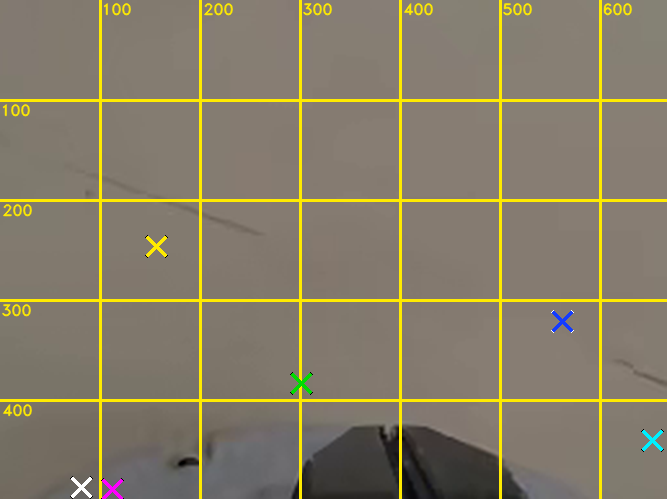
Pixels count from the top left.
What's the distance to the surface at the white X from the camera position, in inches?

Its depth is about 4.5 inches.

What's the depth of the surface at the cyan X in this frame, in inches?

Estimated at 7.3 inches.

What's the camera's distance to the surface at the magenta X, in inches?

Close to 4.5 inches.

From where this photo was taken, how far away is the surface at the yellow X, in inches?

Somewhere near 8.8 inches.

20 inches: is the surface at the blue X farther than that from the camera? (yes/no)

no

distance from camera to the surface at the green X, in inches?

Somewhere near 7.5 inches.

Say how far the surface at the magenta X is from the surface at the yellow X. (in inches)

About 4.5 inches, straight-line.

